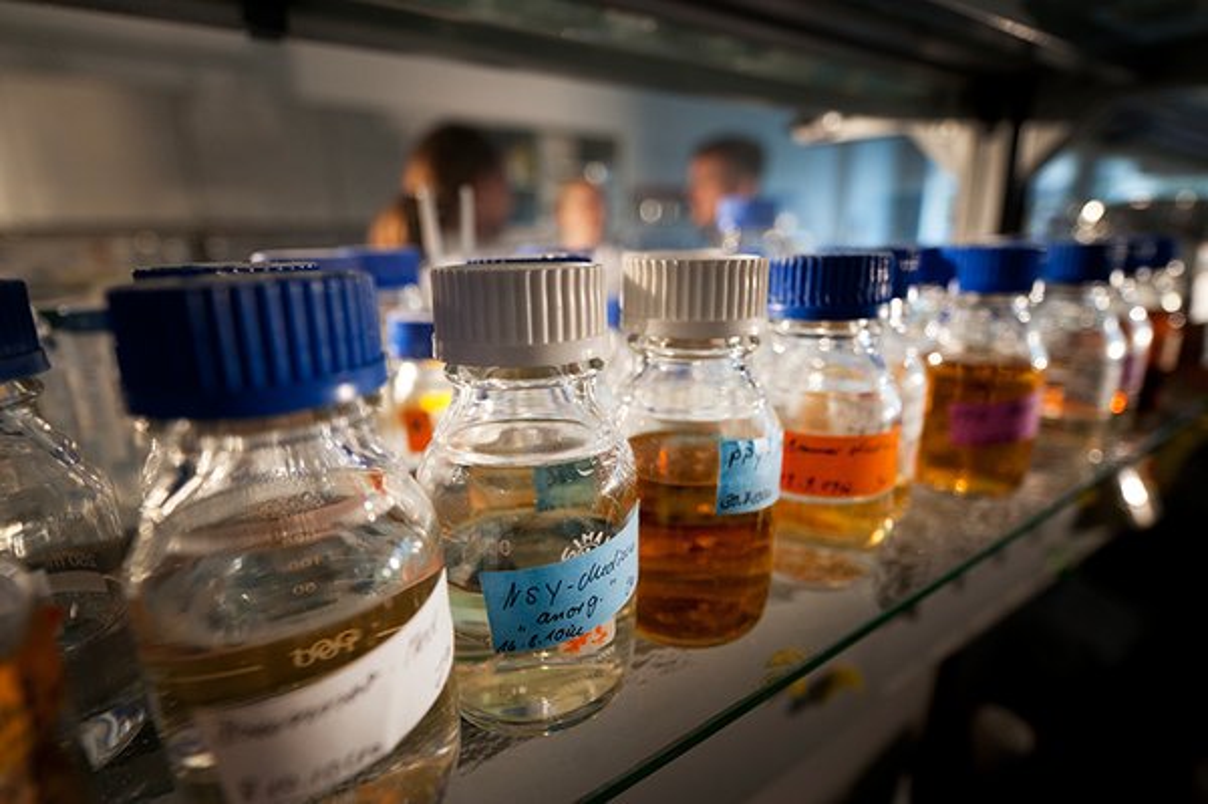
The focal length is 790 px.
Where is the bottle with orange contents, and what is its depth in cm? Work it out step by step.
Location: (699, 446)
Opposite edges: (691, 256), (707, 643)
Apparent size = sqrt((707 - 691)^2 + (643 - 256)^2) = 387 px
True size ≈ 14.3 cm
Distance = focal length * true size / apparent size = 790 * 14.3 / 387 = 29.2 cm
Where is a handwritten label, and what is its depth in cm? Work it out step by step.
Location: (562, 595)
Opposite edges: (492, 629), (637, 557)
Apparent size = sqrt((637 - 492)^2 + (629 - 557)^2) = 162 px
True size ≈ 4.9 cm
Distance = focal length * true size / apparent size = 790 * 4.9 / 162 = 23.9 cm
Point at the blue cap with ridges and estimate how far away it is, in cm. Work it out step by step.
Location: (246, 343)
Opposite edges: (117, 349), (379, 337)
Apparent size = sqrt((379 - 117)^2 + (349 - 337)^2) = 262 px
True size ≈ 5.6 cm
Distance = focal length * true size / apparent size = 790 * 5.6 / 262 = 16.9 cm
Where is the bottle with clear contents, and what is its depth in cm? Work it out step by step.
Location: (530, 492)
Opposite edges: (518, 258), (546, 730)
Apparent size = sqrt((546 - 518)^2 + (730 - 258)^2) = 473 px
True size ≈ 15.1 cm
Distance = focal length * true size / apparent size = 790 * 15.1 / 473 = 25.2 cm
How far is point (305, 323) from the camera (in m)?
0.17
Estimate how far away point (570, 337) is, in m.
0.22
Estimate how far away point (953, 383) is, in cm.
39.9
